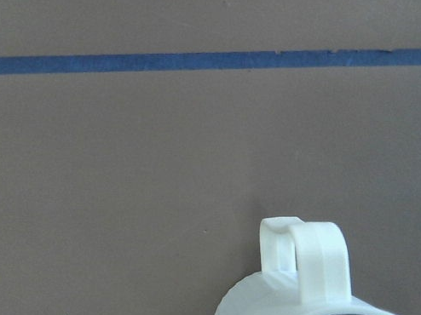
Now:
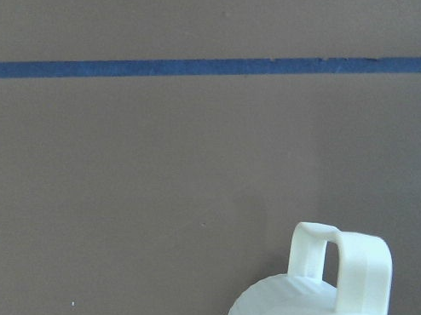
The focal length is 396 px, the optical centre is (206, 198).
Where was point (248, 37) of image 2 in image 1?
[251, 28]
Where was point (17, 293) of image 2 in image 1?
[4, 307]
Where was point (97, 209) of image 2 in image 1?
[90, 216]
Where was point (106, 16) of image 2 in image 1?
[97, 7]
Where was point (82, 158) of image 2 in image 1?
[73, 161]
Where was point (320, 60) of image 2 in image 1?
[328, 53]
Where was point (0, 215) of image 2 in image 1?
out of view
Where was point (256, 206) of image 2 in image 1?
[261, 211]
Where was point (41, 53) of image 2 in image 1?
[27, 47]
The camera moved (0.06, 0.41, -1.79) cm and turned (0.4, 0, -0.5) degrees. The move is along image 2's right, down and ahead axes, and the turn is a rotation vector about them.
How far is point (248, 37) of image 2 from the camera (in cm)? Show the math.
Match in image 1: (251, 28)
Lens distortion: small
Without the rotation = (251, 28) rotated by (-0.4, 0, 0.5) degrees = (252, 32)
Disparity in y = 32 - 37 = -5 px, too small to triangulate
Depth ≈ 24.7 cm
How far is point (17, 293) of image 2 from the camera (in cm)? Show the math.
Match in image 1: (4, 307)
Lens distortion: small
Without the rotation = (4, 307) rotated by (-0.4, 0, 0.5) degrees = (3, 308)
Disparity in y = 308 - 293 = 15 px
Pixels from centre = 308 - 198 = 110 px
Depth = (focal length · move down - pixels from centre · move ahead) / disparity = (396 · 0.41 - 110 · (-1.79)) / 15 = (162.36 - (-196.9)) / 15 = 359.26 / 15 = 24.0 cm
